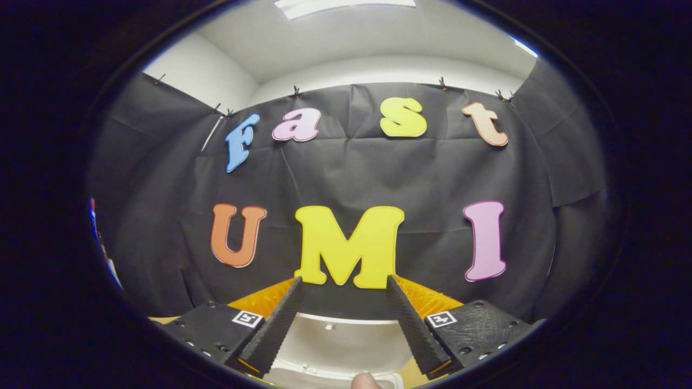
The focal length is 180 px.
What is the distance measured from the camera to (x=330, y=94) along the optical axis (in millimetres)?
728

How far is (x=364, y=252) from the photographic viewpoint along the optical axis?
0.492m

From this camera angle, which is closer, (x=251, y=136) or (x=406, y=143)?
(x=406, y=143)

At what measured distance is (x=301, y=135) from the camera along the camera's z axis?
678mm

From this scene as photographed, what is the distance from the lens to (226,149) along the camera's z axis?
741 mm

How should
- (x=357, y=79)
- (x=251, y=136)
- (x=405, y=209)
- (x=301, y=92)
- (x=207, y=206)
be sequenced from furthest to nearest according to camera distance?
(x=357, y=79) > (x=301, y=92) > (x=251, y=136) > (x=207, y=206) > (x=405, y=209)

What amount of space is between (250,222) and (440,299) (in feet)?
2.196

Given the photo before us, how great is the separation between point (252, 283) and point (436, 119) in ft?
3.435

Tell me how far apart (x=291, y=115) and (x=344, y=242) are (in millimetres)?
729

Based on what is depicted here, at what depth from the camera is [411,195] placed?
517 mm

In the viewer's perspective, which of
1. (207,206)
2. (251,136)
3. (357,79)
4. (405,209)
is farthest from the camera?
(357,79)

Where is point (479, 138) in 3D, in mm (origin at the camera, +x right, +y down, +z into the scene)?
(519, -279, 482)

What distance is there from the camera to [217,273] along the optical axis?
53.7 centimetres

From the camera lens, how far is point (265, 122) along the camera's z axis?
29.60 inches

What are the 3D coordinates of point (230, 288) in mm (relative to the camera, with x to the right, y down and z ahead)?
(-510, 432, 518)

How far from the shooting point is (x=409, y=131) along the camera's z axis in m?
0.582

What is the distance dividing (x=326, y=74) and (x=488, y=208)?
1784mm

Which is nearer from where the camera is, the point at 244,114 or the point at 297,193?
the point at 297,193

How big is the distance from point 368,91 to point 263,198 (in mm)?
735

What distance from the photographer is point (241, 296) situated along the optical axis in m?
0.507

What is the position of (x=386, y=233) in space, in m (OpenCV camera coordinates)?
(0.115, 0.111, 0.495)

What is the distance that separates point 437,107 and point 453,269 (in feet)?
2.371

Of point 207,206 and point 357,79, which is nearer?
point 207,206
